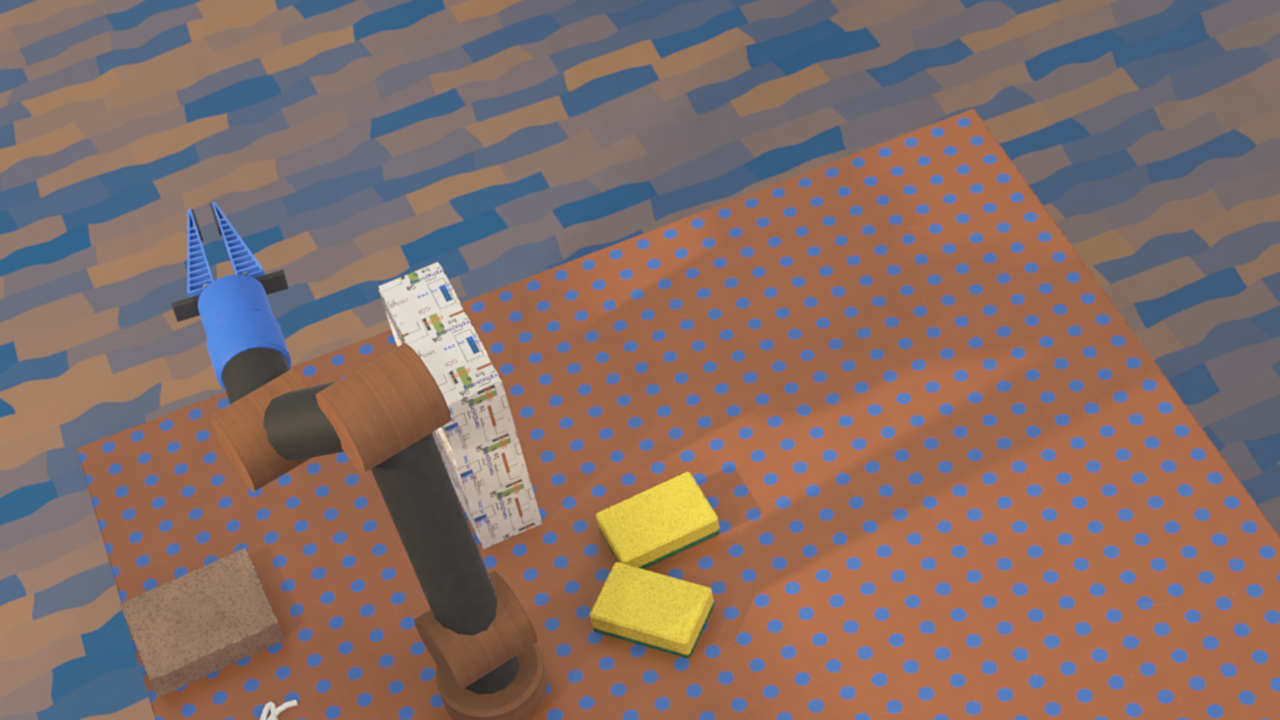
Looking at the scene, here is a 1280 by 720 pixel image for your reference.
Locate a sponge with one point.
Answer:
[652, 610]

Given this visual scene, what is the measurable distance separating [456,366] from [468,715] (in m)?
0.301

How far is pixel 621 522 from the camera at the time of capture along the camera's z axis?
214.9cm

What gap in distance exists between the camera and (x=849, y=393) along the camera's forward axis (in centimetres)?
224.0

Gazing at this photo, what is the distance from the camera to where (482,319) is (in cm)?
236.0

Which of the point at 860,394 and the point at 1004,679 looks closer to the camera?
the point at 1004,679

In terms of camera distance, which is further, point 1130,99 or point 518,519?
point 1130,99

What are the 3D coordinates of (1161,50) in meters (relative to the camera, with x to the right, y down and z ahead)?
(0.778, -0.462, 3.522)

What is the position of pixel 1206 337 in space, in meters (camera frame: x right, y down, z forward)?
(0.761, -0.030, 3.172)

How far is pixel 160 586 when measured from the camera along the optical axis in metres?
2.168

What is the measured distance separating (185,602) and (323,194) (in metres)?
1.489

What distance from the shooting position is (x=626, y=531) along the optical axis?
2142mm

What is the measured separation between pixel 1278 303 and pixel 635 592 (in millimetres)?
1426

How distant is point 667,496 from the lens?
2.160 m

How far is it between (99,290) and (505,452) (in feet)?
5.155

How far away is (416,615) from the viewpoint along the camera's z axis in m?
2.145

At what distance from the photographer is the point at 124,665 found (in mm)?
3069
